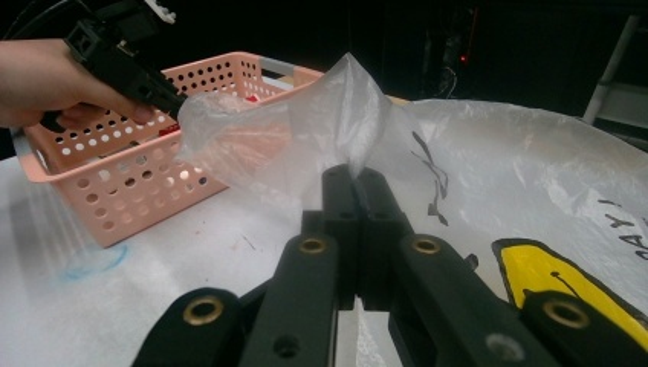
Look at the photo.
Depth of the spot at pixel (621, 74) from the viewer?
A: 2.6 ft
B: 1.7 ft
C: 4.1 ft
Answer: C
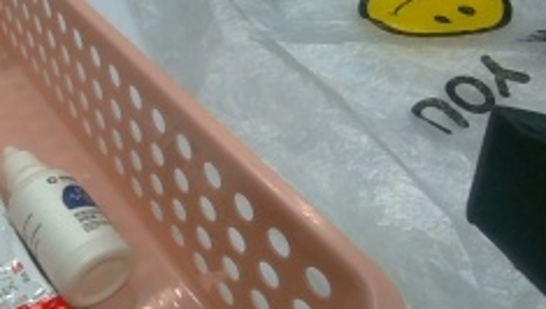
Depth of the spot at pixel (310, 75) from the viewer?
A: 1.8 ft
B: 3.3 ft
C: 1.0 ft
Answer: C
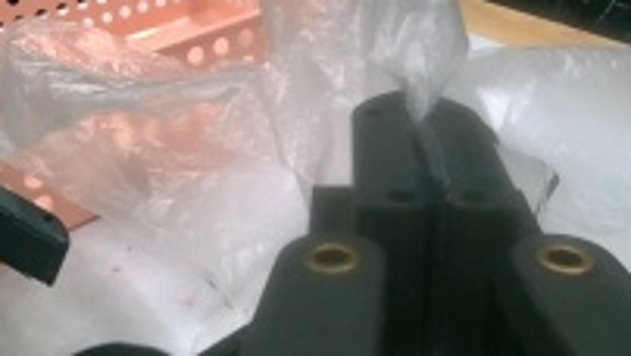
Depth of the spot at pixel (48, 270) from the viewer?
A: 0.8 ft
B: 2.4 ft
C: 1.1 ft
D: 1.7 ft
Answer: A
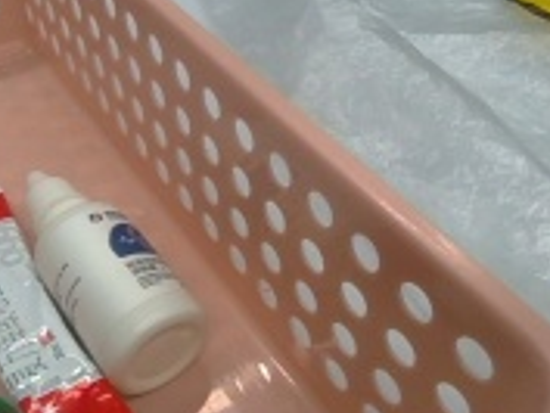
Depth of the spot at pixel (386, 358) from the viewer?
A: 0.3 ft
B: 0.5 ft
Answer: B
